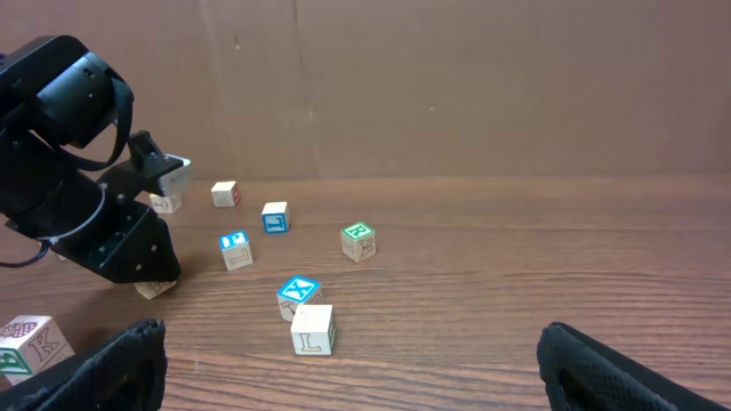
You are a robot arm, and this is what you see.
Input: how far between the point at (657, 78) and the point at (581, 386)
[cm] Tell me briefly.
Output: I get 60.9 cm.
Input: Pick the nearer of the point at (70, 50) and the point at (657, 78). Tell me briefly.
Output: The point at (70, 50) is closest.
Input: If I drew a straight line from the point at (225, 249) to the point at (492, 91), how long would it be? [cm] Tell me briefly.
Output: ~43.2 cm
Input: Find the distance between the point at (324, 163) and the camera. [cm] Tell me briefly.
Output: The depth is 63.4 cm.
